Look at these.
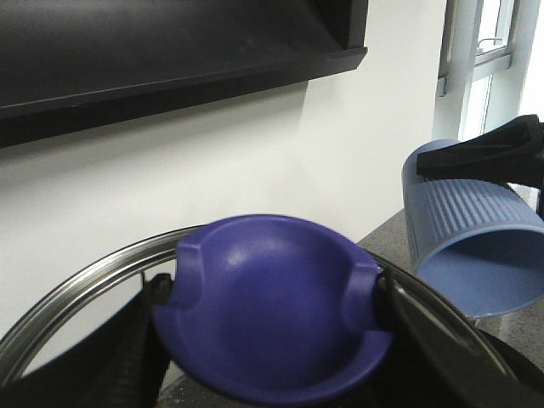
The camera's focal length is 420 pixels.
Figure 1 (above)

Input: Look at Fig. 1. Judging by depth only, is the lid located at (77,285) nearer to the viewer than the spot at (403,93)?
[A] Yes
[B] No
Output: [A]
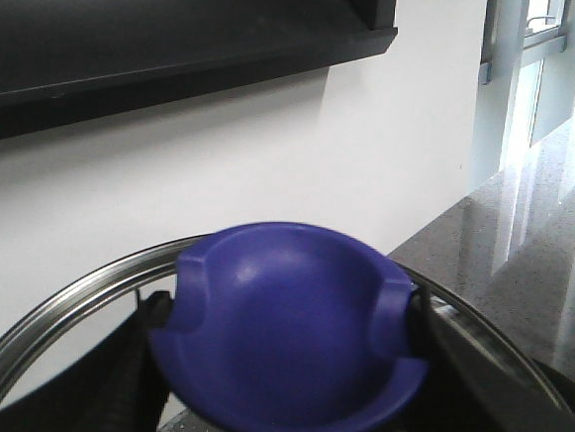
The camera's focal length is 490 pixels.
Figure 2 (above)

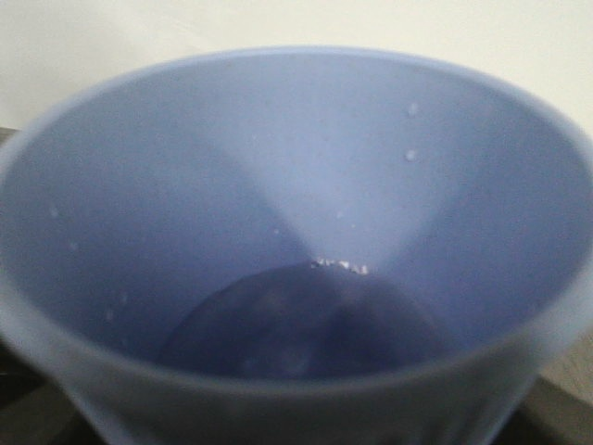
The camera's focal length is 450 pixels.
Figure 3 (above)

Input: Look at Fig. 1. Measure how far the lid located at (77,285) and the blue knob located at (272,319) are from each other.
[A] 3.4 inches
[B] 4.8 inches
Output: [A]
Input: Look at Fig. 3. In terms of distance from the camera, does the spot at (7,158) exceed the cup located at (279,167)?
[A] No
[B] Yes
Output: [A]
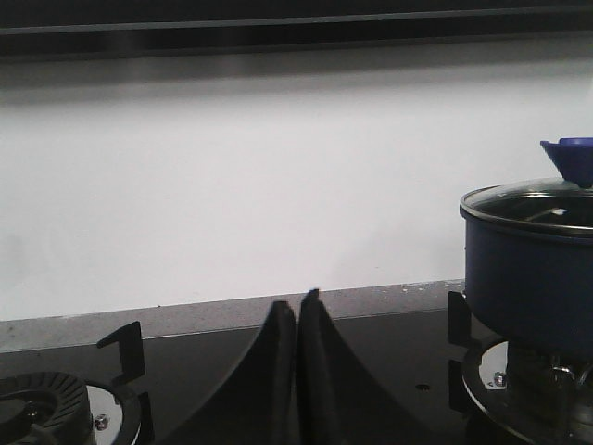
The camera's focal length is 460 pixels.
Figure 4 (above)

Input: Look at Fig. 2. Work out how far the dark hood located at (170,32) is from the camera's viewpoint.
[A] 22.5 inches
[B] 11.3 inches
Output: [B]
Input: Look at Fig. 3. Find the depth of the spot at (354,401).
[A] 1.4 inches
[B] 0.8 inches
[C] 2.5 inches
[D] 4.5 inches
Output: [C]
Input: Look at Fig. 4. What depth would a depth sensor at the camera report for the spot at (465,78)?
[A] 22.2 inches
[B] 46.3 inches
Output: [A]
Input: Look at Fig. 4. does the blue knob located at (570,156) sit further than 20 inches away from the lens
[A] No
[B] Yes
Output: [A]
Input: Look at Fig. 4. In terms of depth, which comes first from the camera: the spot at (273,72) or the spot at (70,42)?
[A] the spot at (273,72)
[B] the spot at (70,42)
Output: [B]
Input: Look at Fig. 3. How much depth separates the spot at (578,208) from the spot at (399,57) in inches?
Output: 1.1 inches
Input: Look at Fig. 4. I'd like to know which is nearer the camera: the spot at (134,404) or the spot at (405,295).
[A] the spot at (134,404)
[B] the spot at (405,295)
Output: [A]
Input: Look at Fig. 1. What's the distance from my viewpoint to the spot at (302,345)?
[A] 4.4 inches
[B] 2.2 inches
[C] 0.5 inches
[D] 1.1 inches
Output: [A]
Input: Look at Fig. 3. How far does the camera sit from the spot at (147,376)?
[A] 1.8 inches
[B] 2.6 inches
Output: [B]
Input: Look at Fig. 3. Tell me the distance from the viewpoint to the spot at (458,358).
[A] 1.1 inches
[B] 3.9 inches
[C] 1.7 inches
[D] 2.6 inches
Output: [D]
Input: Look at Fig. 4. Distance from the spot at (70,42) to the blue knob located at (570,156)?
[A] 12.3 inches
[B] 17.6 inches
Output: [B]
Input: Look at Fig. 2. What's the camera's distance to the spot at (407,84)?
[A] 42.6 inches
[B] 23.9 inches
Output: [B]
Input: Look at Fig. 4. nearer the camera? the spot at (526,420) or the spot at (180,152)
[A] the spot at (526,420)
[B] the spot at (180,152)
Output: [A]
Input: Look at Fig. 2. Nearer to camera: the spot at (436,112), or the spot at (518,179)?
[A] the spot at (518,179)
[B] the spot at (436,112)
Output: [B]
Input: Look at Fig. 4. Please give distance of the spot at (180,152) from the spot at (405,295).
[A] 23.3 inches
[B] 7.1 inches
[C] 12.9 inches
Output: [C]
